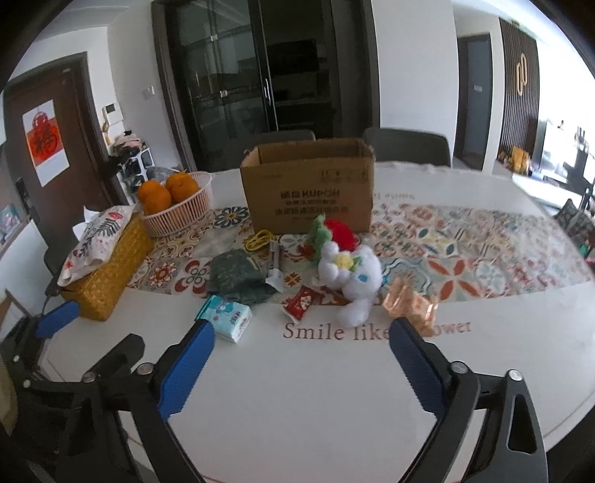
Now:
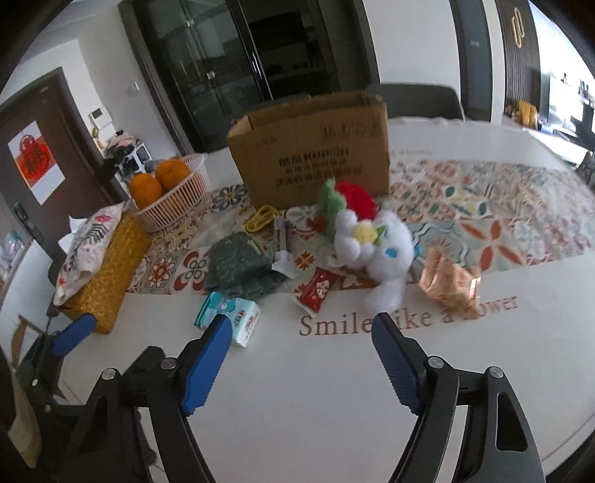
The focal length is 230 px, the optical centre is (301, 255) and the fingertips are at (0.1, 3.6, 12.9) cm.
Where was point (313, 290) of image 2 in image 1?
[298, 302]
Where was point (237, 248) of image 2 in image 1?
[237, 262]
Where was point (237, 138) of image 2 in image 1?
[248, 169]
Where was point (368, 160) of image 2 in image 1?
[354, 203]
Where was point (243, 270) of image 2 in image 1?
[242, 280]
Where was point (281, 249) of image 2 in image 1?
[274, 267]
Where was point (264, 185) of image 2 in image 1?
[265, 213]
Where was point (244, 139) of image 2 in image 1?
[254, 171]
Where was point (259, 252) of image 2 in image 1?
[256, 267]
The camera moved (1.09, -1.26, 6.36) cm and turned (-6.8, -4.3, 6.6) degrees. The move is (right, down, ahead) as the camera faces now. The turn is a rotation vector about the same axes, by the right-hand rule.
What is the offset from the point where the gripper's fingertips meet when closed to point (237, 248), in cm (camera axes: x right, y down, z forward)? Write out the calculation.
In image 1: (237, 262)
Lens distortion: small
Corrected for the turn = (237, 262) rotated by (6.8, 4.3, -6.6) degrees = (255, 241)
Disparity in x = 255 - 237 = 18 px
Pixels from centre = 255 - 301 = -46 px
Depth = (focal length * move right - pixels from centre * move ahead) / disparity = (230 * 1.09 - (-46) * 6.36) / 18 = (250.7 - (-292.56)) / 18 = 543.26 / 18 = 30.2 cm
Right of the camera ≈ -8.6 cm
Down from the camera ≈ -1.0 cm
From the fingertips = (right, down, depth) - fingertips = (-8.6, -1.0, 30.2) - (0.1, 3.6, 12.9) = (-8.7, -4.6, 17.3) cm
Would the fingertips close on that exact spot? no
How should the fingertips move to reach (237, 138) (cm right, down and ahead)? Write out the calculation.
In image 1: (248, 169)
Lens distortion: too large to triangulate
Depth ≈ 28.3 cm
Right of the camera ≈ -8.9 cm
Down from the camera ≈ -16.5 cm
From the fingertips = (right, down, depth) - fingertips = (-8.9, -16.5, 28.3) - (0.1, 3.6, 12.9) = (-9.0, -20.1, 15.4) cm
Would the fingertips close on that exact spot? no
